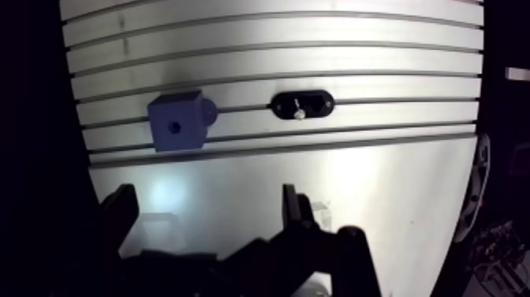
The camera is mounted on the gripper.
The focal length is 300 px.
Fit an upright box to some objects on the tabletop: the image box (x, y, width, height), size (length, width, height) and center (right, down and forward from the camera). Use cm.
blue plastic block: [147, 91, 71, 61]; [9.3, 8.1, 6.7]; [-12.5, -4.8, 46.0] cm

